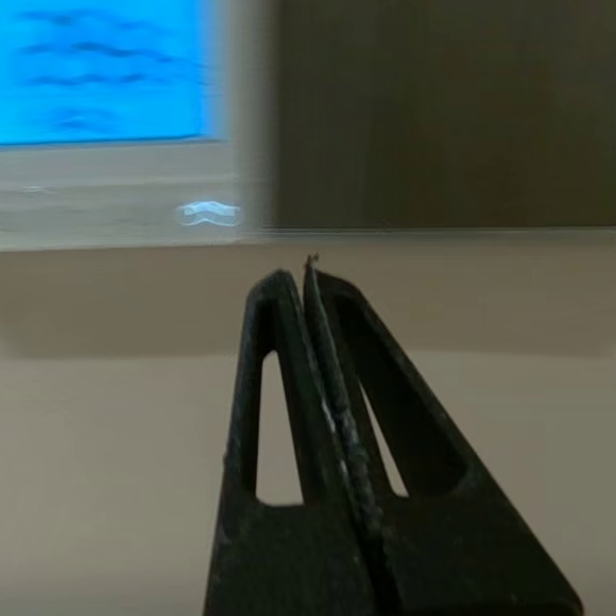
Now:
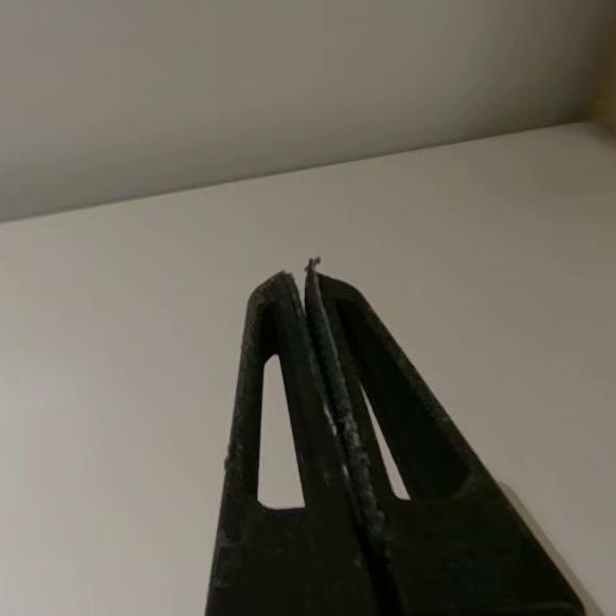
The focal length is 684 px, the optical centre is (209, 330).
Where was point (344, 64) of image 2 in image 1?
out of view
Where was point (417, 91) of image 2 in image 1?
out of view
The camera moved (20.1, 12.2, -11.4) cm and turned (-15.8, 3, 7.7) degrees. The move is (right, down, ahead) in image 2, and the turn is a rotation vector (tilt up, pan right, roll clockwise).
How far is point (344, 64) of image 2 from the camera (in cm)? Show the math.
In image 1: out of view, so can't triangulate
Depth ≈ 41.0 cm
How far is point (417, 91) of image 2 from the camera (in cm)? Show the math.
In image 1: out of view, so can't triangulate
Depth ≈ 42.9 cm
